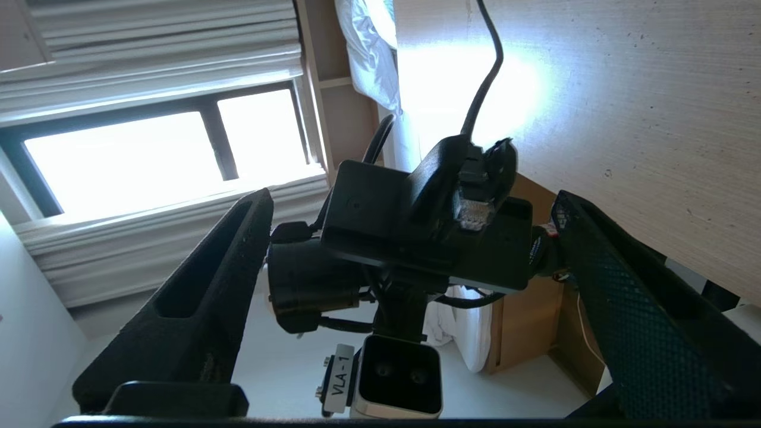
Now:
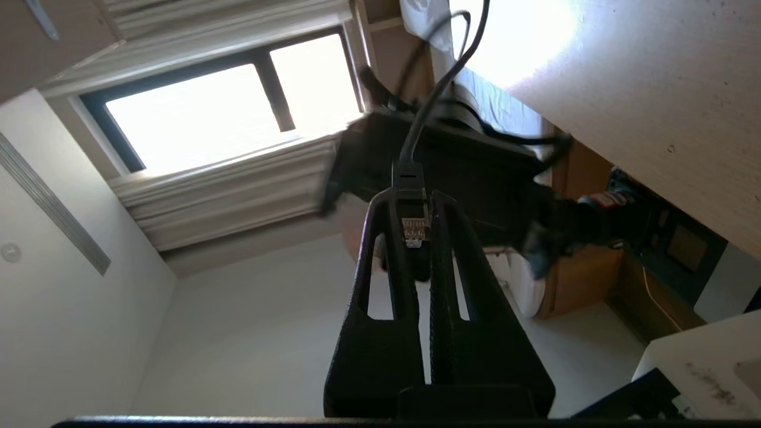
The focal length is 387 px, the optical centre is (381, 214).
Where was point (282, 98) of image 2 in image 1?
[227, 147]
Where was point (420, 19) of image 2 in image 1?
[368, 79]
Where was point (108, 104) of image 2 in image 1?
[27, 143]
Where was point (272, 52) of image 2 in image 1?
[220, 102]
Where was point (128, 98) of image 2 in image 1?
[52, 138]
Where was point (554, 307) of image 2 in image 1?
[500, 361]
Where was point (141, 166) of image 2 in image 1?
[59, 211]
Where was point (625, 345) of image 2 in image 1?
[569, 398]
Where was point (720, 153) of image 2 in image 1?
[653, 171]
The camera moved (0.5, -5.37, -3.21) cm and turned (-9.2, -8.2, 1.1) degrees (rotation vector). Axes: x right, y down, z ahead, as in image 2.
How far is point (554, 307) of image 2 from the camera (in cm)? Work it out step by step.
Same point in image 1: (500, 361)
Lens distortion: small
With the camera's turn undone = (500, 361) rotated by (9.2, 8.2, -1.1) degrees = (559, 297)
Disparity in y = 297 - 307 = -10 px
Pixels from centre = 297 - 214 = 83 px
Depth = (focal length * move down - pixels from centre * move ahead) / disparity = (387 * (-5.37) - 83 * (-3.21)) / (-10) = (-2078.19 - (-266.43)) / (-10) = -1811.76 / (-10) = 181.2 cm
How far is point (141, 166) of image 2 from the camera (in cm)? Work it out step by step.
Same point in image 1: (59, 211)
Lens distortion: small
With the camera's turn undone = (59, 211) rotated by (9.2, 8.2, -1.1) degrees = (140, 157)
Disparity in y = 157 - 166 = -9 px, too small to triangulate
Estimated depth ~ 248.3 cm
